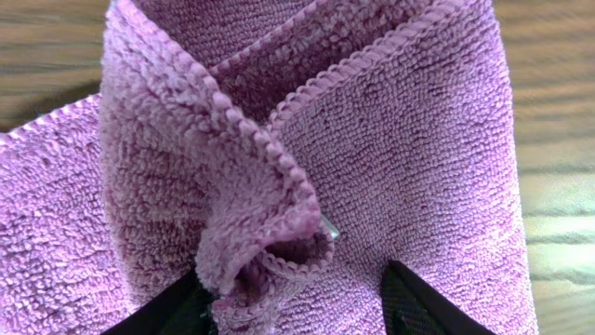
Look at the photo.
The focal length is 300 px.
What's the depth of the point at (x=45, y=288) in this frame? (in cm) The point at (x=45, y=288) sits about 9.1 cm away.
Measure the point at (x=419, y=322) to the point at (x=180, y=111), straight line. (in cm) Estimated: 7.0 cm.
From the viewpoint of this shot, is the point at (x=341, y=237) under 17 cm away? Yes or no? yes
How far apart are the point at (x=297, y=316) and the point at (x=380, y=282) in real space, point to point? (in cm) Best guess: 2.9 cm.
Tell me which of the point at (x=377, y=217) and the point at (x=419, y=322) sits nearer to the lens. It's the point at (x=419, y=322).
Tell me the distance from the camera to the point at (x=180, y=111). (in cm) I'd say 6.3 cm.
Give me the depth of the point at (x=297, y=316). (in cm) Roughly 9.4 cm from the viewpoint.
What is the depth value of the point at (x=380, y=282)? (in cm) 9.8 cm from the camera.
